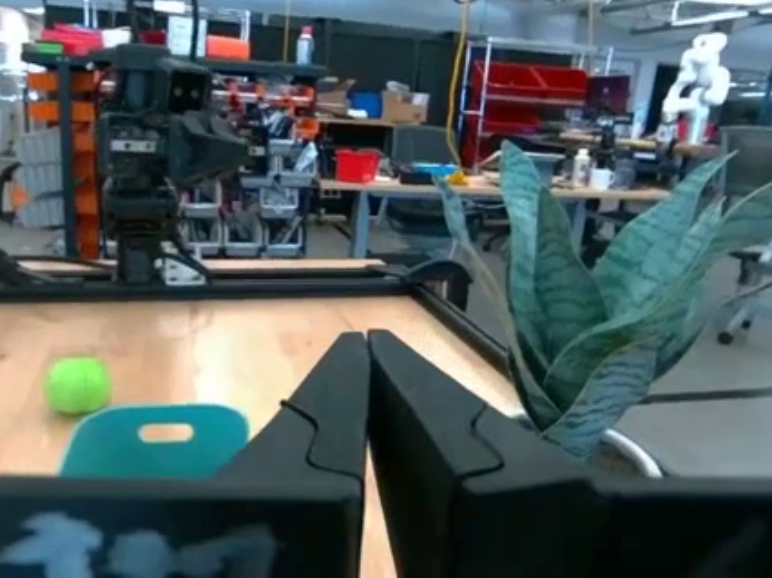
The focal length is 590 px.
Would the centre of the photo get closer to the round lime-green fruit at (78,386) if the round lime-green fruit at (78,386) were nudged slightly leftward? no
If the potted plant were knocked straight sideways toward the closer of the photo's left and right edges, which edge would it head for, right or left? right
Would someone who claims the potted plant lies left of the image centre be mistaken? yes
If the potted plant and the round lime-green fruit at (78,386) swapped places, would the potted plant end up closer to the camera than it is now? no
